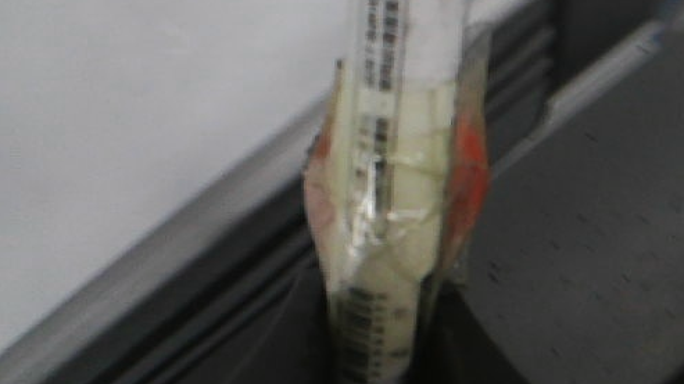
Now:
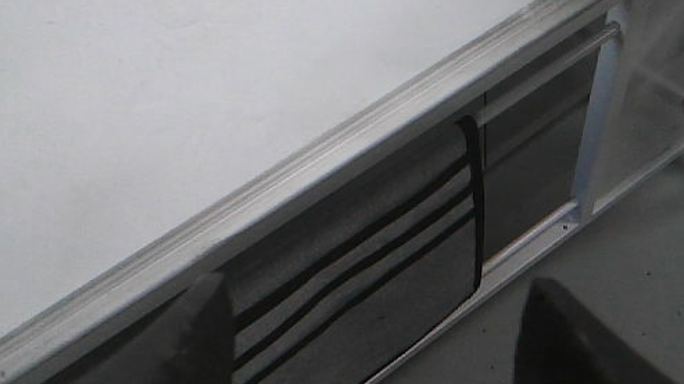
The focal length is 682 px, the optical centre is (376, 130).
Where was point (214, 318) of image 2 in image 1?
on the gripper
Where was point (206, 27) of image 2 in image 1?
out of view
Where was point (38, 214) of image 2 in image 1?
out of view
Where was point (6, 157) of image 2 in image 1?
out of view
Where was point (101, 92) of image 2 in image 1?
[23, 62]
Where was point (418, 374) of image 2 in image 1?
hidden
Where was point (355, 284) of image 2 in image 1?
hidden
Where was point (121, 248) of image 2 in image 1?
[109, 250]
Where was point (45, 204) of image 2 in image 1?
out of view
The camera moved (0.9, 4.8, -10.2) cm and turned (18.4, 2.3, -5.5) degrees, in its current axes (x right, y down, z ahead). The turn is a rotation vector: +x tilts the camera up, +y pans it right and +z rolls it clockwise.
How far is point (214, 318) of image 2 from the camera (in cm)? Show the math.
Same point in image 1: it moves with the camera, so can't triangulate
Estimated depth ≈ 9.8 cm
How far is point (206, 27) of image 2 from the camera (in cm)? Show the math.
Same point in image 1: out of view, so can't triangulate
Estimated depth ≈ 29.9 cm
